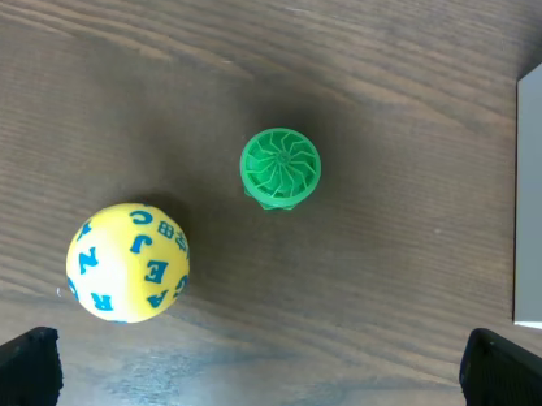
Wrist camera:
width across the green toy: 5.0 cm
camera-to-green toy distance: 26.7 cm
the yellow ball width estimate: 6.2 cm
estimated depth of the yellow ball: 21.0 cm
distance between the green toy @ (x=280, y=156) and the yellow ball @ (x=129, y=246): 10.9 cm
